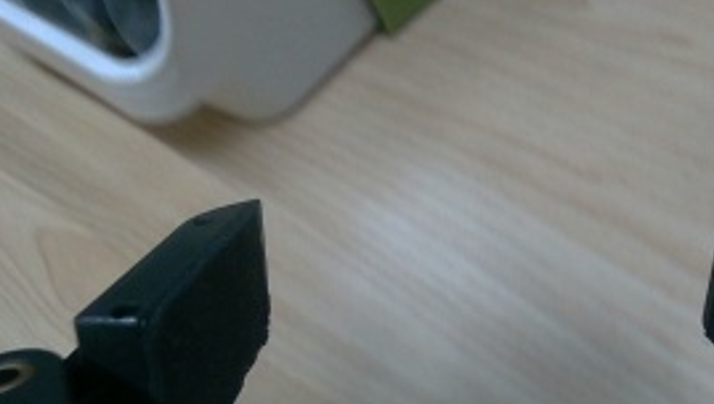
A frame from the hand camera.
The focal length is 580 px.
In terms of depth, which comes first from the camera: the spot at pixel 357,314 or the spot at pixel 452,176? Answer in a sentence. That would be the spot at pixel 357,314.
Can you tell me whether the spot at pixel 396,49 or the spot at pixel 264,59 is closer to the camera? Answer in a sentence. The spot at pixel 264,59 is closer.
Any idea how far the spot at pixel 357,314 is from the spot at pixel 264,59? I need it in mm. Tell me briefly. Estimated: 91 mm.
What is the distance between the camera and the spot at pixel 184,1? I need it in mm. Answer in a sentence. The camera is 160 mm from the spot at pixel 184,1.
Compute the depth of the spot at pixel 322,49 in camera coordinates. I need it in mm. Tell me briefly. Close to 225 mm.
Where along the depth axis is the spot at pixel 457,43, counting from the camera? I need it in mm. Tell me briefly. About 249 mm.
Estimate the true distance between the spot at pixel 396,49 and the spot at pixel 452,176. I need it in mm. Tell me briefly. Roughly 73 mm in a straight line.
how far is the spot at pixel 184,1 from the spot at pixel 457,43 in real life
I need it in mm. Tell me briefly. Roughly 127 mm.
